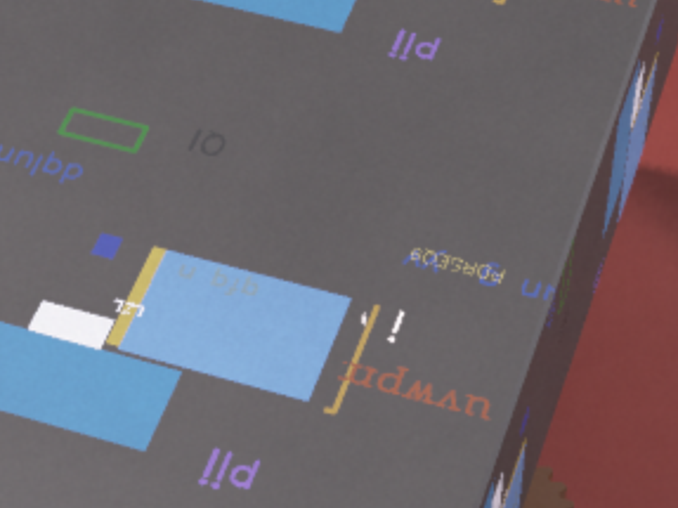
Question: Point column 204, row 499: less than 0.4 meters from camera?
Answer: yes

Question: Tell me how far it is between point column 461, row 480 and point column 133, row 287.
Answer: about 0.061 meters

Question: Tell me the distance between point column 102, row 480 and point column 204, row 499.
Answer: about 0.015 meters

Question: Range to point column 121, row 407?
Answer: about 0.311 meters

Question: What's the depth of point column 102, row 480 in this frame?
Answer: about 0.304 meters

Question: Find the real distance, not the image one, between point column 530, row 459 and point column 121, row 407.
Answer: about 0.077 meters

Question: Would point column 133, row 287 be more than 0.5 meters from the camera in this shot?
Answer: no

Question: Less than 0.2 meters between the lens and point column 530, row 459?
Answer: no

